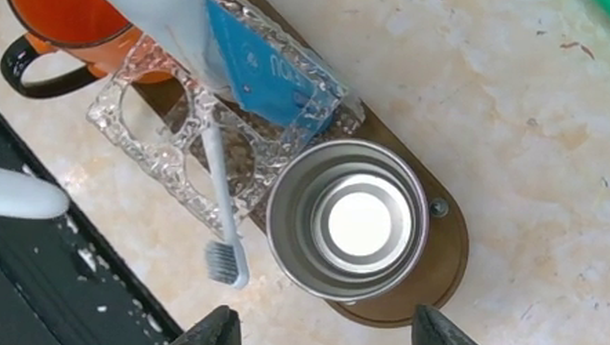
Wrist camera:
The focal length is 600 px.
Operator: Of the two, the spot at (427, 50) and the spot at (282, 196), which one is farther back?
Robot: the spot at (427, 50)
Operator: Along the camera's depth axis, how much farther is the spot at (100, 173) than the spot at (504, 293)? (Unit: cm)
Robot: roughly 5.9 cm
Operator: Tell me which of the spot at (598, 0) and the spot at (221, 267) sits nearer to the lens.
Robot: the spot at (221, 267)
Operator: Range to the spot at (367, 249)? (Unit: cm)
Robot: roughly 36.2 cm
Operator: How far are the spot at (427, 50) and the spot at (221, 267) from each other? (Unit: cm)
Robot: roughly 22.0 cm
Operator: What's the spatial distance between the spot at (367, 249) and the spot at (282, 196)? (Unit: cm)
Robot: roughly 8.7 cm
